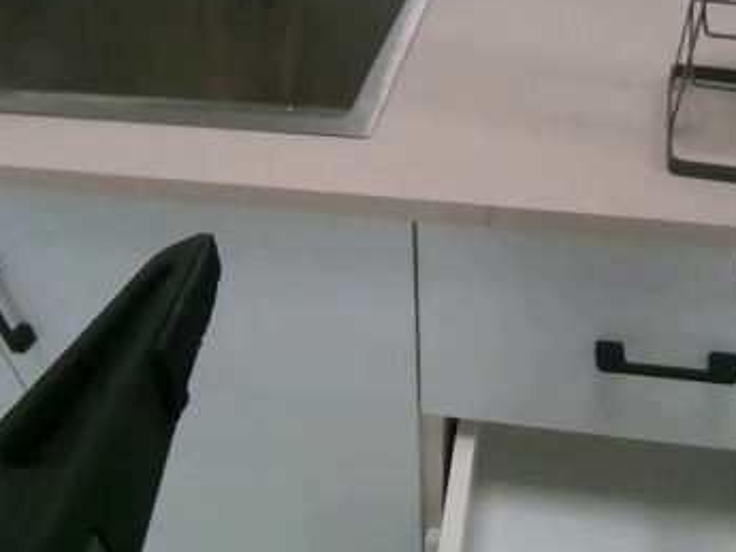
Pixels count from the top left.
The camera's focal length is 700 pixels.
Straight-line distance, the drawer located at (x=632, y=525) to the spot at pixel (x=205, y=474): 0.445 m.
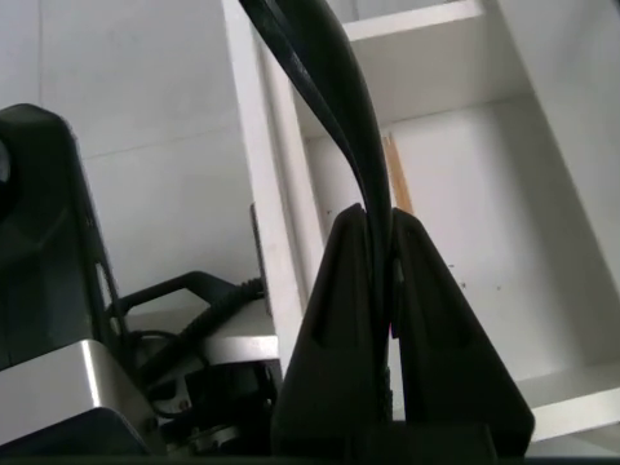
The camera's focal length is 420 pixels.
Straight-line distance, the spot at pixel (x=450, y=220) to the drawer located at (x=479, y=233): 0.031 m.
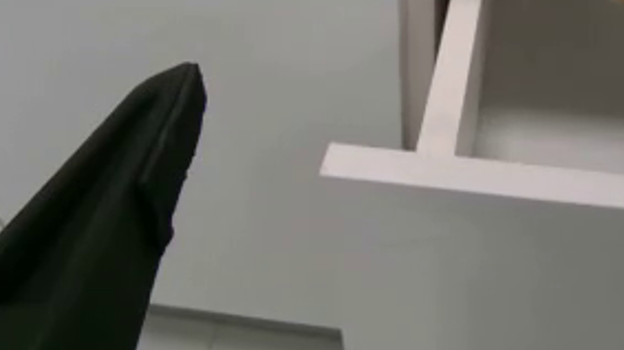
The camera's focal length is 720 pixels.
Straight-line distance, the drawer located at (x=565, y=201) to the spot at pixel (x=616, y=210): 0.019 m.
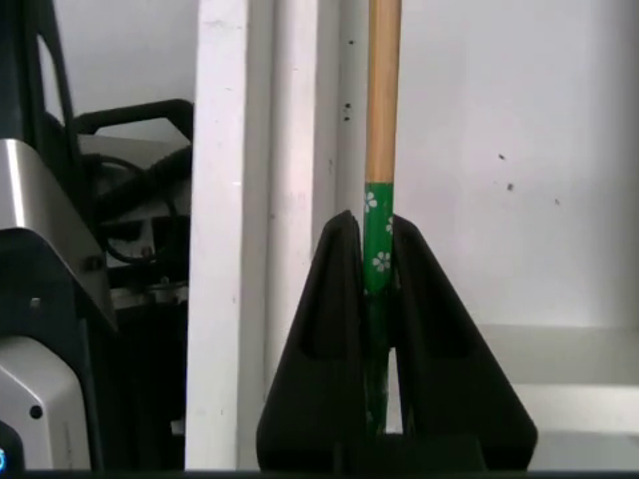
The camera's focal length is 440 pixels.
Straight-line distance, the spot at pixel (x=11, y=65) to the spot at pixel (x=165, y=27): 0.612 m.
